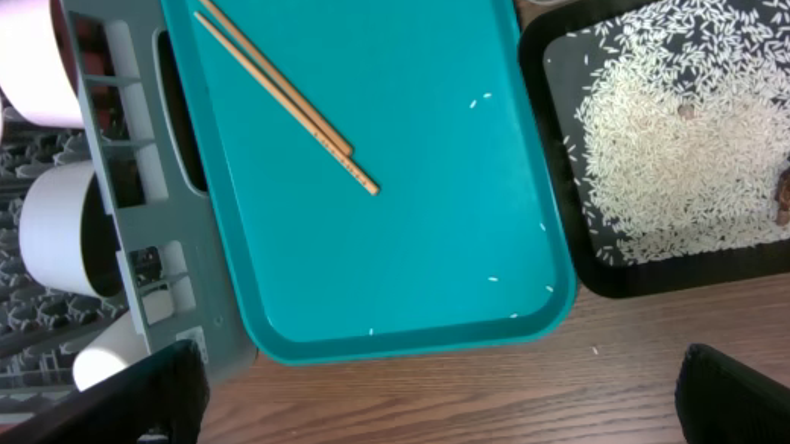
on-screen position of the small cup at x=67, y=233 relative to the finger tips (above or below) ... above
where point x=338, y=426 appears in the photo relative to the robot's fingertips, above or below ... below
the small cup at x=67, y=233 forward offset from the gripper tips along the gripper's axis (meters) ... 0.233
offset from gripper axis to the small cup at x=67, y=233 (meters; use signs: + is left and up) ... [0.270, -0.105]
